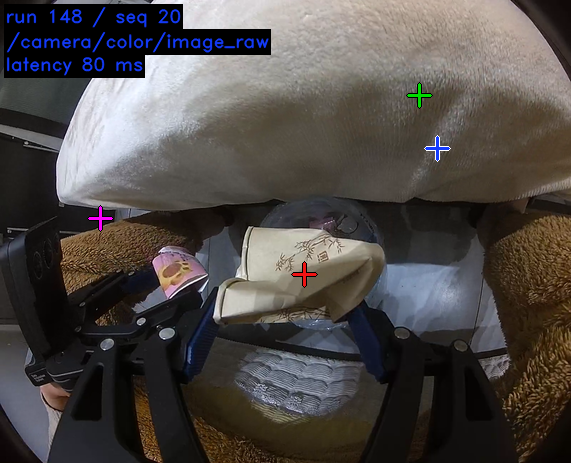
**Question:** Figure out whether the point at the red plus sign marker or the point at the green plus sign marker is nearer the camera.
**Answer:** the point at the green plus sign marker

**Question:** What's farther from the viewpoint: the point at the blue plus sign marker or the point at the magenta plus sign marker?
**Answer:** the point at the magenta plus sign marker

